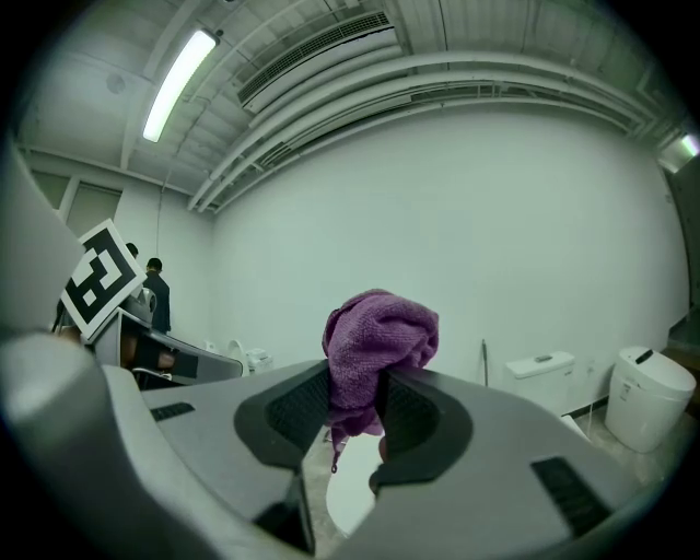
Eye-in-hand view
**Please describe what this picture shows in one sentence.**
A gripper holds a purple cloth in a room with white toilets, a plain pale wall and exposed ceiling pipes, while people in dark clothing stand in the background.

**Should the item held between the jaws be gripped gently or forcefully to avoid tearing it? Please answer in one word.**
Gently

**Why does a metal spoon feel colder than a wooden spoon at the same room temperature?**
Metal conducts heat away from the hand more quickly than wood does.

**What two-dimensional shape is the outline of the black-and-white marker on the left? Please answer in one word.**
Square

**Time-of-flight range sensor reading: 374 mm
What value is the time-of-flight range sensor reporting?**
374 mm

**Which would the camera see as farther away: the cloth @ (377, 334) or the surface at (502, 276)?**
the surface at (502, 276)

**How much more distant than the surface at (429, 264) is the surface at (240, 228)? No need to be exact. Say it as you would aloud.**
three feet

